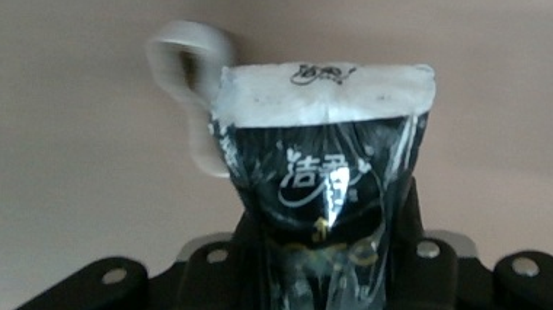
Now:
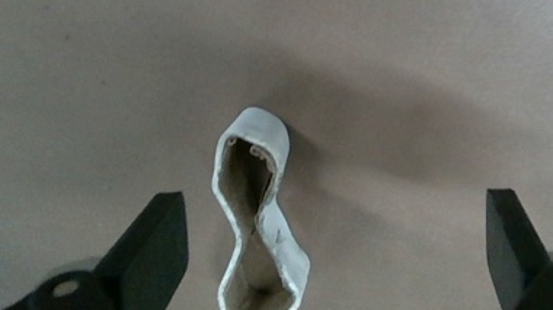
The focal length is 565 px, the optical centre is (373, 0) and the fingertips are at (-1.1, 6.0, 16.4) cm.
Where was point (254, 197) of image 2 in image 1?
[191, 80]
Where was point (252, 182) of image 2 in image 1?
[189, 70]
